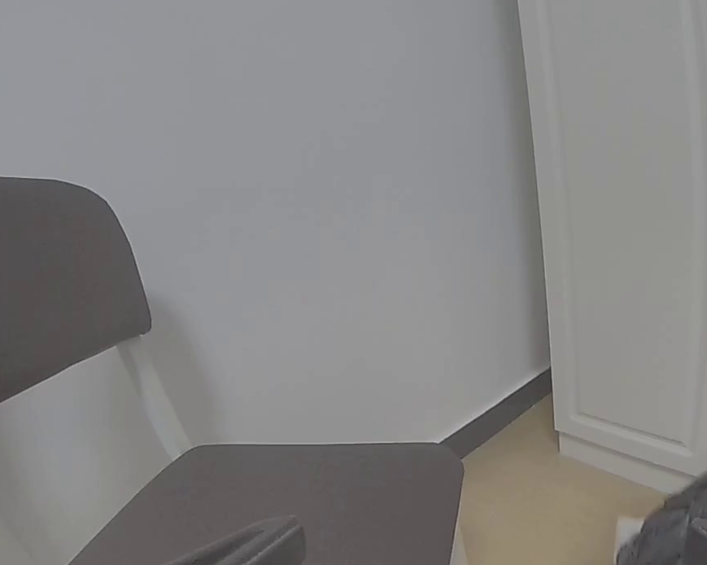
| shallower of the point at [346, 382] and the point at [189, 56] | The point at [189, 56] |
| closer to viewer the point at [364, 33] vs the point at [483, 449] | The point at [364, 33] |
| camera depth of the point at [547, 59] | 27.3 inches |
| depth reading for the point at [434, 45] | 34.4 inches |
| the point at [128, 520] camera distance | 16.0 inches |
